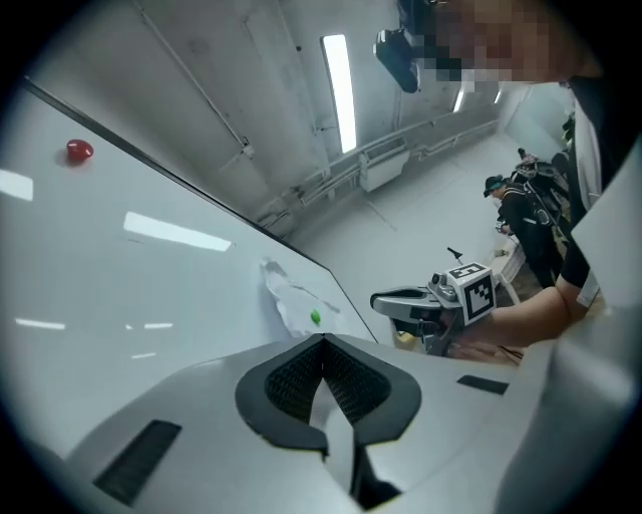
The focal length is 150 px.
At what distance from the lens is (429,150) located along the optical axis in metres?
2.153

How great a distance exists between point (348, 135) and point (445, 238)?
227.0 centimetres

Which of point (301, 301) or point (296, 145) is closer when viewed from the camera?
point (301, 301)

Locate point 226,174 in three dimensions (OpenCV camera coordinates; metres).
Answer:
(-0.936, -0.847, 1.262)

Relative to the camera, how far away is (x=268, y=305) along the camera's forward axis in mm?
196

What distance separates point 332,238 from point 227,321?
2.540m

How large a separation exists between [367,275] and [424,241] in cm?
116.0

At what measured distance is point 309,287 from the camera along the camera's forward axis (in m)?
0.401

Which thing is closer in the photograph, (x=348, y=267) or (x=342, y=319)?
(x=342, y=319)

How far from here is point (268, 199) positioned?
185.8 centimetres

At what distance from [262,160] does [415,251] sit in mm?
2574

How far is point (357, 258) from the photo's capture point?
243.1 cm

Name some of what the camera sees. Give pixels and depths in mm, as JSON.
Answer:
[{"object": "sheet", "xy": [290, 301], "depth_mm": 255}, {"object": "green magnet", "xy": [315, 317], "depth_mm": 289}]

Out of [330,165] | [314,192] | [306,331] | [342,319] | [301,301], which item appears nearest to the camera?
[306,331]

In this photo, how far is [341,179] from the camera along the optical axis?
2.322 m

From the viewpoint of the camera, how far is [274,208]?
78.76 inches

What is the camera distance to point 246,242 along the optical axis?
25.4 centimetres

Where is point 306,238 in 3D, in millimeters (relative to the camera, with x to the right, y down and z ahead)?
(-242, -367, 2710)
